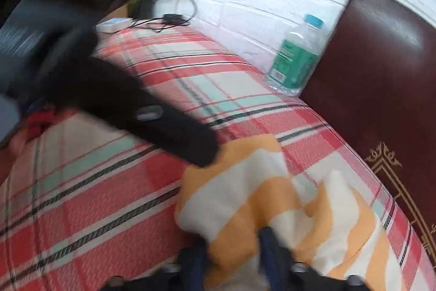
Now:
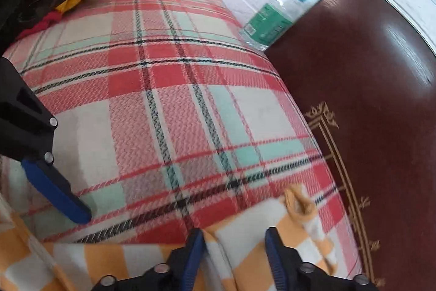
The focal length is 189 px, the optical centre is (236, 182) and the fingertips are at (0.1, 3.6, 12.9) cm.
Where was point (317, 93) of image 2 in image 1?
[371, 133]
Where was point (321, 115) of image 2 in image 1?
[381, 156]
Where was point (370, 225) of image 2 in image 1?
out of view
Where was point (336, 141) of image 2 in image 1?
[402, 179]
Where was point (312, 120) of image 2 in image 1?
[374, 163]
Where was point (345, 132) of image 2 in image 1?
[408, 167]
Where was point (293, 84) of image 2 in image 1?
[342, 128]
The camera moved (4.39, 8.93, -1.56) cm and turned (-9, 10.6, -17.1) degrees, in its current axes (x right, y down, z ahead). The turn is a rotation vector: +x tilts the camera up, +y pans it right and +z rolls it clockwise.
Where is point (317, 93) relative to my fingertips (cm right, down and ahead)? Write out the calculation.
Same point in image 1: (371, 133)
Lens distortion: too large to triangulate
Estimated depth ≈ 24.9 cm
Right of the camera ≈ 12.6 cm
Down from the camera ≈ -13.8 cm
From the fingertips = (right, down, depth) - fingertips = (12.6, -13.8, 24.9) - (0.1, 3.6, 12.9) = (12.5, -17.4, 12.0) cm
Would the fingertips close on that exact spot? no
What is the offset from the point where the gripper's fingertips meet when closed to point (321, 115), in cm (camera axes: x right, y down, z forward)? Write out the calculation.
Same point in image 1: (381, 156)
Lens distortion: too large to triangulate
Estimated depth ≈ 25.7 cm
Right of the camera ≈ 13.1 cm
Down from the camera ≈ -10.4 cm
From the fingertips = (right, down, depth) - fingertips = (13.1, -10.4, 25.7) - (0.1, 3.6, 12.9) = (13.0, -14.0, 12.8) cm
Would the fingertips close on that exact spot? no
